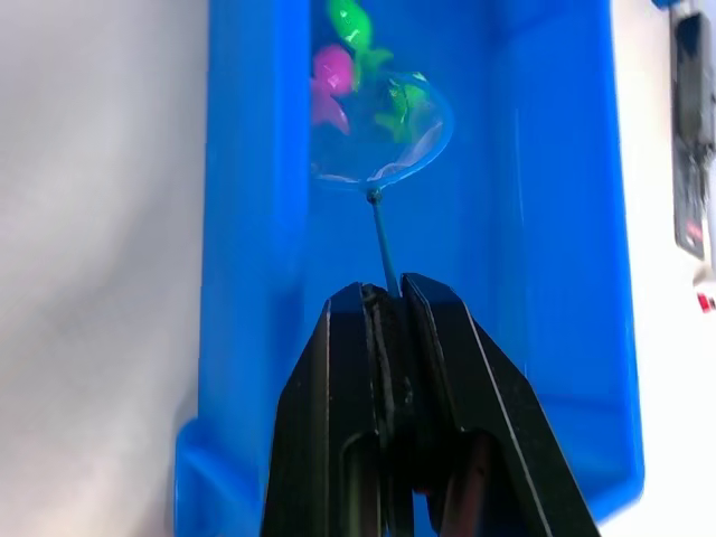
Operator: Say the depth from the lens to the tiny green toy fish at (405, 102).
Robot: roughly 18.1 centimeters
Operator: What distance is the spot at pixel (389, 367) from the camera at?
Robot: roughly 6.7 centimeters
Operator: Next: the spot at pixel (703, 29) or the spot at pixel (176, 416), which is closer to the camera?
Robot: the spot at pixel (176, 416)
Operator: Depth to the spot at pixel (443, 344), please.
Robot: roughly 6.5 centimeters
